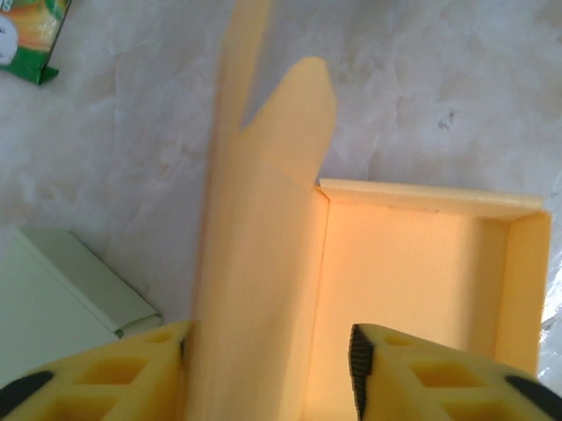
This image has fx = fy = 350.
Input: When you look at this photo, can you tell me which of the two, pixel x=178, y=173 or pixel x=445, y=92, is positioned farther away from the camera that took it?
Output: pixel x=178, y=173
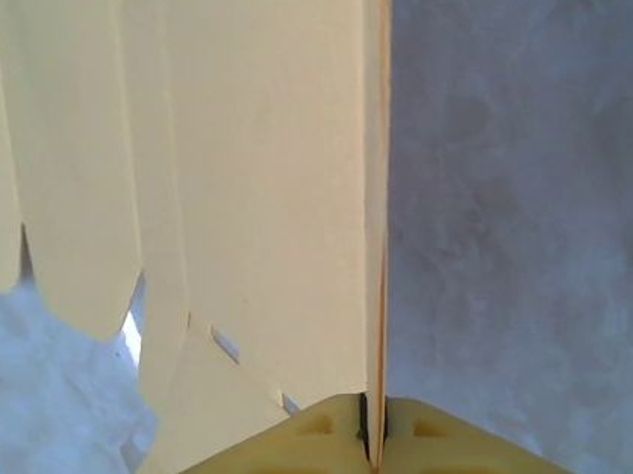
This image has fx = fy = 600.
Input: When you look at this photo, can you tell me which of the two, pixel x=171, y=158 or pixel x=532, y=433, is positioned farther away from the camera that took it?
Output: pixel x=532, y=433
